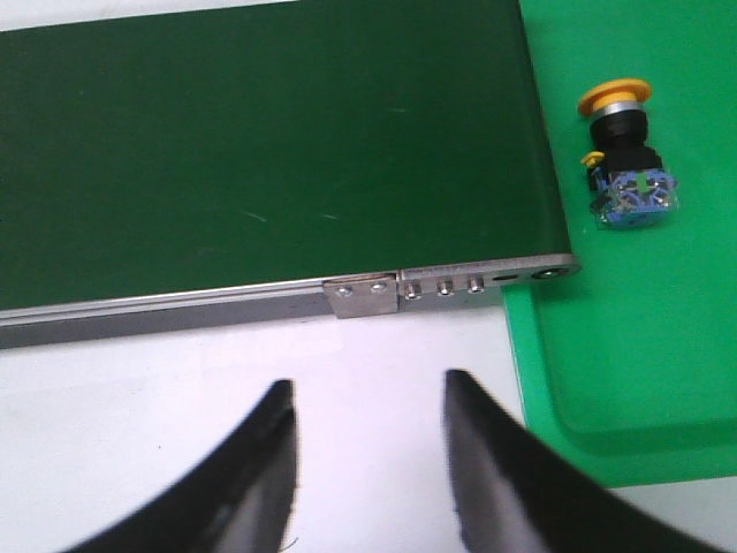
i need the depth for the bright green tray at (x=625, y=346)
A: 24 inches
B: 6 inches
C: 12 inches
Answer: C
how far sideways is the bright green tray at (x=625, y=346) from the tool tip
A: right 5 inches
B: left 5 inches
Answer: A
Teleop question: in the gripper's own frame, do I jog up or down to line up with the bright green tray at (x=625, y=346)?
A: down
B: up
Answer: A
